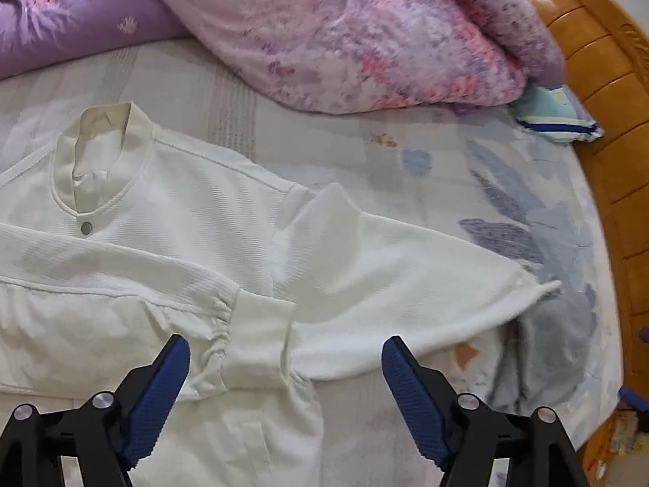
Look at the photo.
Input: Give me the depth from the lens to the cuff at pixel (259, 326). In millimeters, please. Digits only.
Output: 322
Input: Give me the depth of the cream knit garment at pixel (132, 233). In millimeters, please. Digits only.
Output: 328
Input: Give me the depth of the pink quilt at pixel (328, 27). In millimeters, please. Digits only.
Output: 370
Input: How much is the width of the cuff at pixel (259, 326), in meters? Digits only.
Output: 0.062
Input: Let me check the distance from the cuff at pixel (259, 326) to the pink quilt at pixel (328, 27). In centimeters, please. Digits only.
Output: 44.9
